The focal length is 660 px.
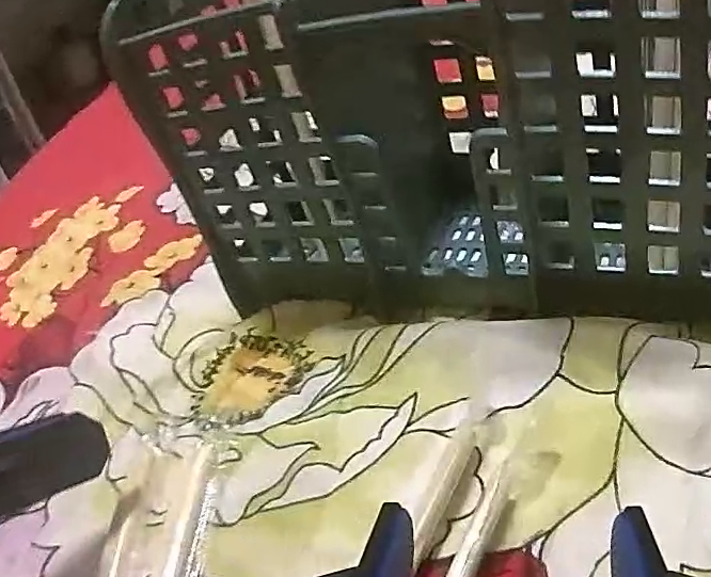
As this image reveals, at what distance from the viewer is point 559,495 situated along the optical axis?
140mm

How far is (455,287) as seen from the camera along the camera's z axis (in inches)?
7.47

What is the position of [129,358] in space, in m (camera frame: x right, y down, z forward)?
(-0.084, 0.024, 0.232)

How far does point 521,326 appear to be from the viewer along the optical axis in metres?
0.177

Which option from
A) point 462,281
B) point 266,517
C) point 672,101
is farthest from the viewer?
point 462,281

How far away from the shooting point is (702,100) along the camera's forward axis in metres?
0.122

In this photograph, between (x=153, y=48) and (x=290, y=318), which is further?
(x=290, y=318)

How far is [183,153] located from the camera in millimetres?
196

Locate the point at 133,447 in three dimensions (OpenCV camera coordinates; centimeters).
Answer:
(-7.3, 4.8, 19.9)

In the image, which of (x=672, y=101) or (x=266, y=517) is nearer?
(x=672, y=101)

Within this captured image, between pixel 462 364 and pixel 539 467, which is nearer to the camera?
pixel 539 467

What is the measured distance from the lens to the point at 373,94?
0.164 m

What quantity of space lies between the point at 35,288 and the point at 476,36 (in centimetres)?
26.3

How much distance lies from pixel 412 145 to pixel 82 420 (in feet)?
0.405

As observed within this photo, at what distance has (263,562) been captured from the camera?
15.3 cm

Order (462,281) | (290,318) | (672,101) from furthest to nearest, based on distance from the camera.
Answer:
1. (290,318)
2. (462,281)
3. (672,101)

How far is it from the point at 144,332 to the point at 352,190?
108 mm

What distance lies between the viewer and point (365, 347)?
0.632 feet

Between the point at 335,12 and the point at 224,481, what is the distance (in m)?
0.128

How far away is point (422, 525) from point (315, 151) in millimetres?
100

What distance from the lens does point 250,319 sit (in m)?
0.223

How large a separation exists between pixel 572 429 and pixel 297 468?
73 mm

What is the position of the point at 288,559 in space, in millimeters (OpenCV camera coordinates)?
(-19, 65, 151)
